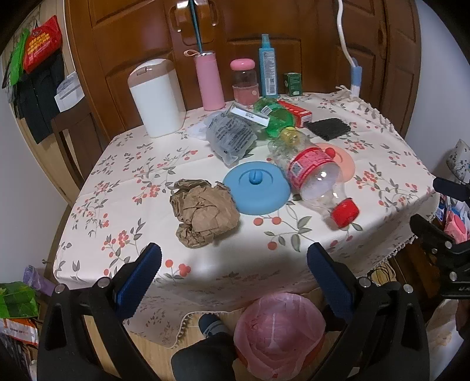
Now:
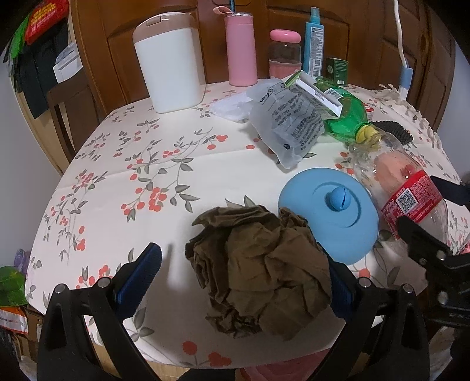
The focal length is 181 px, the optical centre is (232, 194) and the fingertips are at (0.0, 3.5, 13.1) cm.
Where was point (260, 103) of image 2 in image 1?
[209, 128]
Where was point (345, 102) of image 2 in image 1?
[273, 114]
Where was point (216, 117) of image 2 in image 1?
[191, 138]
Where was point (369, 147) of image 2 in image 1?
[289, 142]
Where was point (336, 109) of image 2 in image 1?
[264, 121]
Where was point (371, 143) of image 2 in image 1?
[289, 139]
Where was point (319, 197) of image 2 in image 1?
[245, 178]
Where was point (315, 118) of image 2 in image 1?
[245, 131]
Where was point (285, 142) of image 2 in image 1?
[224, 150]
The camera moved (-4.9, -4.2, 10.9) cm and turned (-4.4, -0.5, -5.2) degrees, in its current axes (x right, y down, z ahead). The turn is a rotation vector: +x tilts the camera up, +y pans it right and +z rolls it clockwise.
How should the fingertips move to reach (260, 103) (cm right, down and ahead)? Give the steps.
Match in image 1: (209, 128)
Lens distortion: too large to triangulate
Depth by eye ≈ 14.7 cm
Right of the camera ≈ 2.6 cm
Down from the camera ≈ -8.2 cm
From the fingertips = (right, down, depth) − fingertips = (2.6, -8.2, 14.7) − (0.0, 3.5, 13.1) = (2.6, -11.7, 1.6) cm
Would the fingertips close on that exact spot? no
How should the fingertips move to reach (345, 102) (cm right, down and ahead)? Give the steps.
Match in image 1: (273, 114)
Lens distortion: too large to triangulate
Depth by eye ≈ 16.8 cm
Right of the camera ≈ 13.8 cm
Down from the camera ≈ -11.4 cm
From the fingertips = (right, down, depth) − fingertips = (13.8, -11.4, 16.8) − (0.0, 3.5, 13.1) = (13.8, -14.9, 3.7) cm
Would the fingertips close on that exact spot? no
